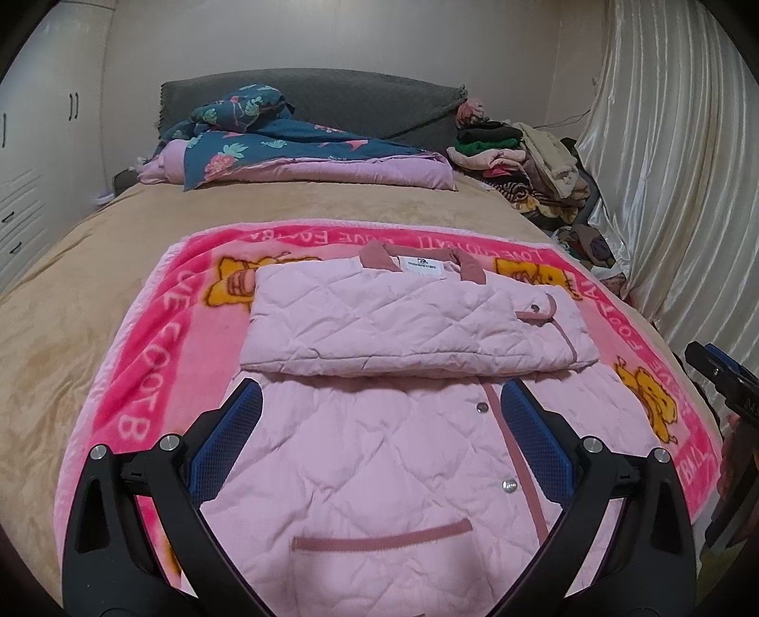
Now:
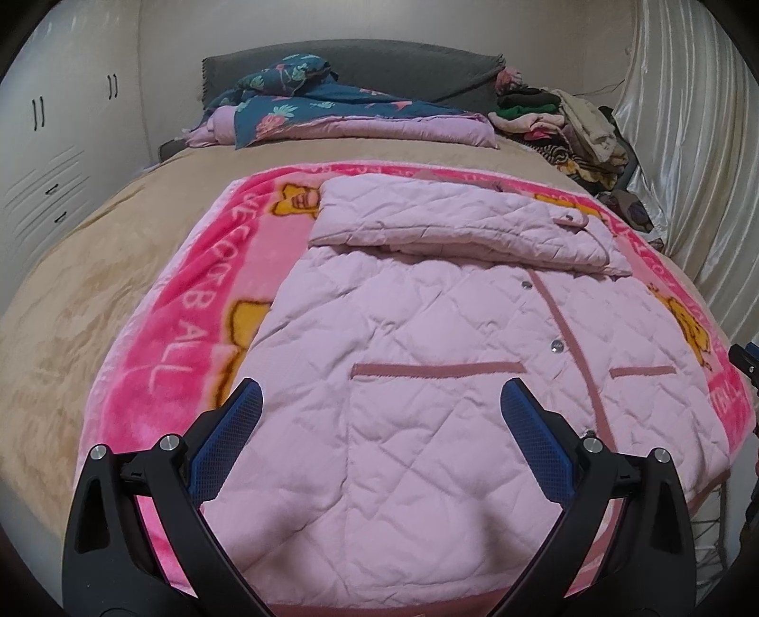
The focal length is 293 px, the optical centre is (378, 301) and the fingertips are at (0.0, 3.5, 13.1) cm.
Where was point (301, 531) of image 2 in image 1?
out of view
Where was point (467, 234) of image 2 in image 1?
[416, 363]
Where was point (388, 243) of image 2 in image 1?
[325, 374]
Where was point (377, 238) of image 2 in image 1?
[312, 369]
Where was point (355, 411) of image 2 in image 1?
[300, 582]
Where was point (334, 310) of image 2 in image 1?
[269, 469]
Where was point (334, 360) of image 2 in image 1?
[274, 533]
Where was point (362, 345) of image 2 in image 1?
[301, 515]
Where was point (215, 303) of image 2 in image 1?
[149, 436]
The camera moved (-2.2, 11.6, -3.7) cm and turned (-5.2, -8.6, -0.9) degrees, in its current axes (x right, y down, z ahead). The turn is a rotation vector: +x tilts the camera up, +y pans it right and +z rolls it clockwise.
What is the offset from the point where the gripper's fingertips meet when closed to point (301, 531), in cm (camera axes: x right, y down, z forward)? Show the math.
Match in image 1: out of view, so can't triangulate
Depth by eye ≈ 12.9 cm
Right of the camera ≈ -4.6 cm
Down from the camera ≈ 13.6 cm
From the fingertips = (right, down, depth) − fingertips = (-4.6, 13.6, 12.9) − (0.0, 3.5, 13.1) = (-4.6, 10.1, -0.2) cm
Between the fingers? no
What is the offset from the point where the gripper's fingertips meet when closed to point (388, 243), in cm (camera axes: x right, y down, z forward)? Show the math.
Match in image 1: (325, 374)
Lens distortion: small
Corrected for the turn = (325, 374) rotated by (5.2, 8.6, 0.9) degrees = (369, 345)
Parallax in y = 345 − 243 = 102 px
Pixels from centre = 345 − 301 = 44 px
Depth = (focal length × move down − pixels from centre × move ahead) ÷ parallax = (293 × 11.6 − 44 × (-3.7)) ÷ 102 = (3398.8 − (-162.8)) ÷ 102 = 3561.6 ÷ 102 = 34.9 cm
Right of the camera = (x − centre x) × depth ÷ focal length = (388 − 378) × 34.9 ÷ 293 = 1.2 cm
Down from the camera = (y − centre y) × depth ÷ focal length = (243 − 301) × 34.9 ÷ 293 = -6.9 cm
From the fingertips = (right, down, depth) − fingertips = (1.2, -6.9, 34.9) − (0.0, 3.5, 13.1) = (1.2, -10.4, 21.8) cm
Between the fingers? no
